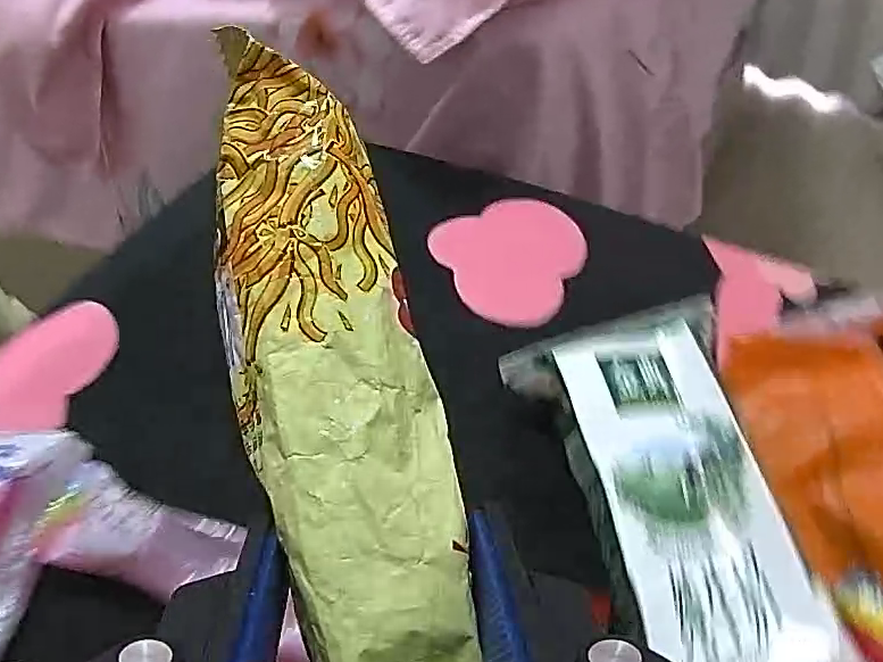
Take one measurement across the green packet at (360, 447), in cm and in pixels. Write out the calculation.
Real size ≈ 3.2 cm
Opposite edges: (260, 477), (446, 422)
Apparent size = √((446 - 260)² + (477 - 422)²) = 194 px
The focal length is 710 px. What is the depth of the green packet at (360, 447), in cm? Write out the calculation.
Depth = focal length · real size / apparent size = 710 · 3.2 / 194 = 11.7 cm
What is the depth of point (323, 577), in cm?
10.3
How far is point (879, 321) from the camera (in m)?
0.220
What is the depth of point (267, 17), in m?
0.439
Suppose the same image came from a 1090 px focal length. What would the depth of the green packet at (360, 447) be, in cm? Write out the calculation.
Depth = focal length · real size / apparent size = 1090 · 3.2 / 194 = 18.0 cm
